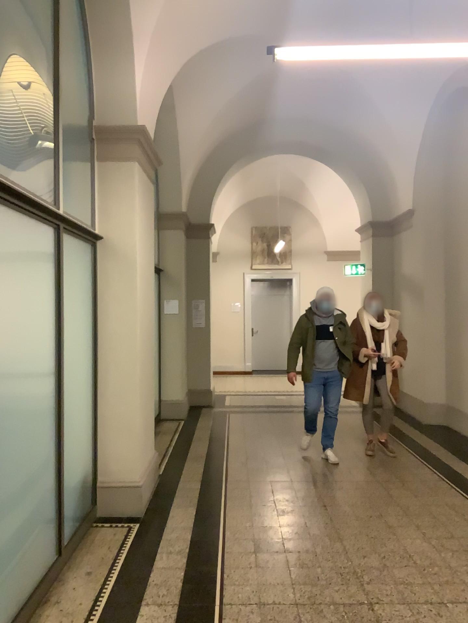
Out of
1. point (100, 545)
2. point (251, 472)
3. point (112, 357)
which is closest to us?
point (100, 545)

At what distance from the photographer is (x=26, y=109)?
8.85 ft

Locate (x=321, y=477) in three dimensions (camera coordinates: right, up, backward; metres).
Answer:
(0.83, -1.61, -4.83)

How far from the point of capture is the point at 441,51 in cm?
277

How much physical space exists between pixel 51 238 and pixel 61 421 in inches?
43.3

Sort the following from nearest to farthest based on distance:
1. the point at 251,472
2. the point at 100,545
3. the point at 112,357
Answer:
the point at 100,545, the point at 112,357, the point at 251,472

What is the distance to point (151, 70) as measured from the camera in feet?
15.0

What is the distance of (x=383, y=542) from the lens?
350 cm

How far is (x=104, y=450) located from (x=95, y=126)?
2558 mm

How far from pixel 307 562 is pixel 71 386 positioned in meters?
1.95

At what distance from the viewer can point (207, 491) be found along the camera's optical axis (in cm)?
447

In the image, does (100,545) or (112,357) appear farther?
(112,357)

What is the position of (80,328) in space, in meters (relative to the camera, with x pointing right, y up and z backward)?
(-1.15, -0.18, -3.90)

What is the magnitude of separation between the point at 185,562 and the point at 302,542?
0.81 meters

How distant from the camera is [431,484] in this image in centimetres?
464

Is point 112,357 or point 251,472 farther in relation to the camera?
point 251,472

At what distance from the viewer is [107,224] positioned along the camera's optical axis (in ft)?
13.5

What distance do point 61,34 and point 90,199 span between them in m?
1.15

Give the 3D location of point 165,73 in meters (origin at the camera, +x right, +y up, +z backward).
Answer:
(-0.62, 2.14, -4.78)

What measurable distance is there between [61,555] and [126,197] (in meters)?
2.58

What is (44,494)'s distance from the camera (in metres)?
2.92

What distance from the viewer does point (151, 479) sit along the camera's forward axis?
445 cm
